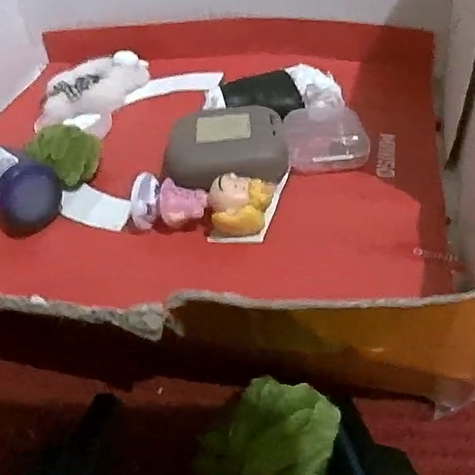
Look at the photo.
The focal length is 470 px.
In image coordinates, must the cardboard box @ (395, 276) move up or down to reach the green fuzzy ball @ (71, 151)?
Up.

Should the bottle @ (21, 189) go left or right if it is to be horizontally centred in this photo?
Right.

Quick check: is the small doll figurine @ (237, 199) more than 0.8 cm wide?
Yes.

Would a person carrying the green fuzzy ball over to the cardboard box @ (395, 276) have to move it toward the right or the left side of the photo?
Right.

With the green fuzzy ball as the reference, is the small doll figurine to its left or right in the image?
Right.

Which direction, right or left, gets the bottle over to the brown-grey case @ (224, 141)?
Right.

